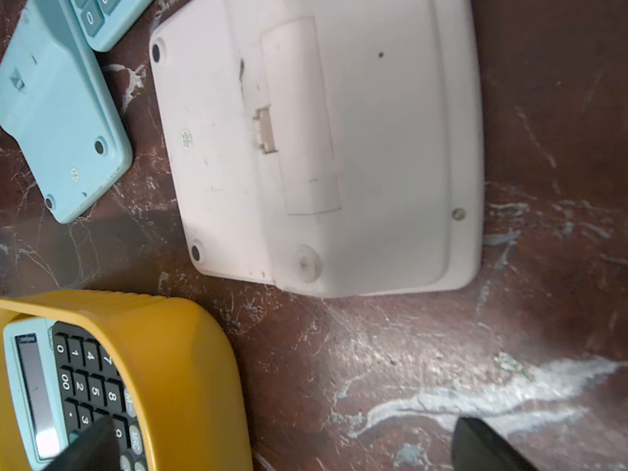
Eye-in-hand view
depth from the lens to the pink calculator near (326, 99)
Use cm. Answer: 11.5 centimeters
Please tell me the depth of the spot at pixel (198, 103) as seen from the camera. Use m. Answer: 0.162 meters
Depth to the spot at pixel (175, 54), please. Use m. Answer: 0.164 meters
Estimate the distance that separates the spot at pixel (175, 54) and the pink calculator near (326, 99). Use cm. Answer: 9.1 centimeters
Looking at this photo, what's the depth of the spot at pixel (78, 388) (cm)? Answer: 23.5 centimeters
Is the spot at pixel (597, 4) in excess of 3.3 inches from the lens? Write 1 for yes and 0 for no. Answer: 1
